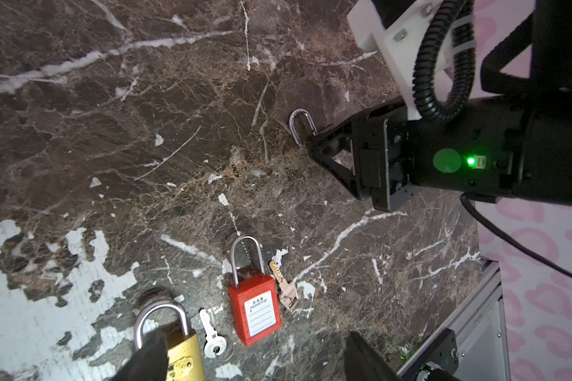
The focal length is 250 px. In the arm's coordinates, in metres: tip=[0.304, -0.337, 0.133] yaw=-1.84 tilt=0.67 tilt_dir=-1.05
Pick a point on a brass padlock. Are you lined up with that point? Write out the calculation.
Brass padlock: pixel (185, 373)
Where the gripper would land if it went straight down: (175, 270)
Offset right in the picture ≈ 0.004 m
Offset up in the picture ≈ -0.071 m
Picture right, in the arm's axes = (cos(yaw), sin(yaw)) = (cos(-1.84), sin(-1.84)) = (-0.266, -0.964)
Picture up, in the arm's axes = (-sin(yaw), cos(yaw)) = (0.964, -0.266)
Move = offset right * picture right + offset up * picture up = 0.004 * (-0.266, -0.964) + (-0.071) * (0.964, -0.266) = (-0.070, 0.015) m
New position = tip + move = (0.304, -0.337) + (-0.070, 0.015) = (0.234, -0.322) m
Length of the move = sqrt((-0.070)^2 + 0.015^2) = 0.072 m
Lined up (within 0.02 m)? 0.072 >= 0.02, so no
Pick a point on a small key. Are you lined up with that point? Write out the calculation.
Small key: pixel (214, 347)
Where the gripper would land if it went straight down: (175, 270)
Offset right in the picture ≈ 0.034 m
Offset up in the picture ≈ -0.067 m
Picture right, in the arm's axes = (cos(yaw), sin(yaw)) = (cos(-1.84), sin(-1.84)) = (-0.266, -0.964)
Picture up, in the arm's axes = (-sin(yaw), cos(yaw)) = (0.964, -0.266)
Move = offset right * picture right + offset up * picture up = 0.034 * (-0.266, -0.964) + (-0.067) * (0.964, -0.266) = (-0.074, -0.015) m
New position = tip + move = (0.304, -0.337) + (-0.074, -0.015) = (0.230, -0.352) m
Length of the move = sqrt((-0.074)^2 + (-0.015)^2) = 0.076 m
Lined up (within 0.02 m)? 0.076 >= 0.02, so no
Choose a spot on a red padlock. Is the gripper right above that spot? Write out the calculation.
Red padlock: pixel (254, 295)
Where the gripper would land if it went straight down: (175, 270)
Offset right in the picture ≈ 0.061 m
Offset up in the picture ≈ -0.023 m
Picture right, in the arm's axes = (cos(yaw), sin(yaw)) = (cos(-1.84), sin(-1.84)) = (-0.266, -0.964)
Picture up, in the arm's axes = (-sin(yaw), cos(yaw)) = (0.964, -0.266)
Move = offset right * picture right + offset up * picture up = 0.061 * (-0.266, -0.964) + (-0.023) * (0.964, -0.266) = (-0.038, -0.053) m
New position = tip + move = (0.304, -0.337) + (-0.038, -0.053) = (0.266, -0.390) m
Length of the move = sqrt((-0.038)^2 + (-0.053)^2) = 0.065 m
Lined up (within 0.02 m)? 0.065 >= 0.02, so no
